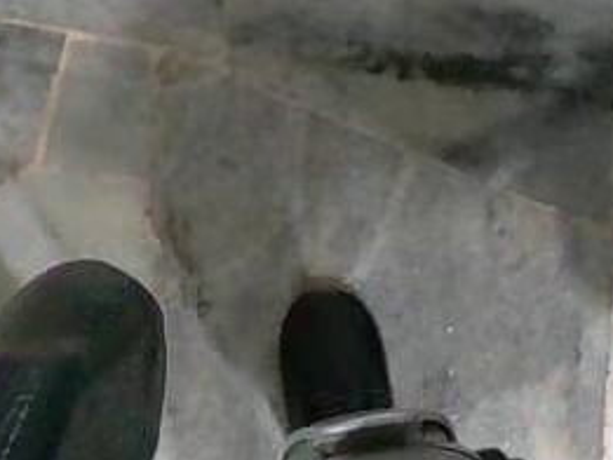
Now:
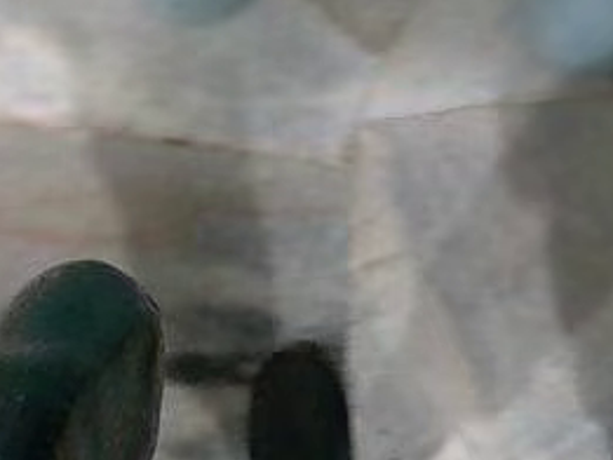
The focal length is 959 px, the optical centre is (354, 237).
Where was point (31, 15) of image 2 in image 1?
out of view
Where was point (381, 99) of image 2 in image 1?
out of view
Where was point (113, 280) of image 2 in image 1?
on the gripper
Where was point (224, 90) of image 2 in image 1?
out of view
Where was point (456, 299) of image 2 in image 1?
out of view
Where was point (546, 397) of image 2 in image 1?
out of view
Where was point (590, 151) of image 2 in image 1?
out of view
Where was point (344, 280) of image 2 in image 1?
out of view
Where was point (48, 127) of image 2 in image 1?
out of view
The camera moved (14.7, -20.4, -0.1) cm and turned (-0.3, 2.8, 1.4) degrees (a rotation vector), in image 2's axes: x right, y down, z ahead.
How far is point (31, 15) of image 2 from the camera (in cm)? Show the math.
Match in image 1: out of view, so can't triangulate
Estimated depth ≈ 63.5 cm
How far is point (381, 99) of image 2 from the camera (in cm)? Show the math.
Match in image 1: out of view, so can't triangulate
Estimated depth ≈ 64.5 cm
